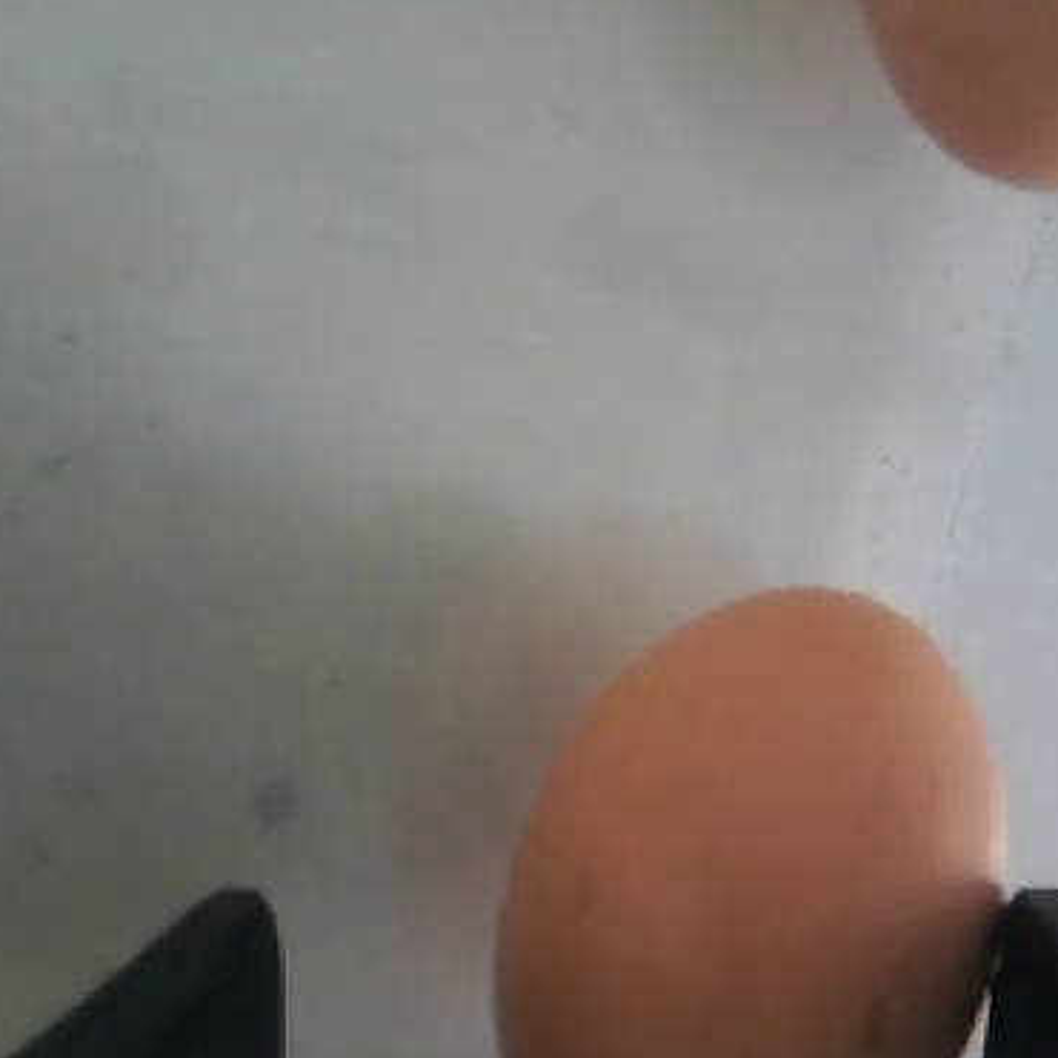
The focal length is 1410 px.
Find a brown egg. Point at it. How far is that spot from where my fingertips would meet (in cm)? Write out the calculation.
Where the fingertips would meet: pixel (654, 986), depth ~ 12.0 cm
Brown egg: pixel (753, 896), depth ~ 10.6 cm
Ahead = object depth - fingertip depth = 10.6 - 12.0 = -1.4 cm
Right of the fingertips ~ 0.8 cm
Down from the fingertips ~ -1.0 cm
Total distance = sqrt(ahead**2 + right**2 + down**2) = sqrt((-1.4)**2 + 0.8**2 + (-1.0)**2) = 1.9 cm
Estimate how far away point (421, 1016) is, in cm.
14.1
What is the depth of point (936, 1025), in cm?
11.2
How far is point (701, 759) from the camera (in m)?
0.11
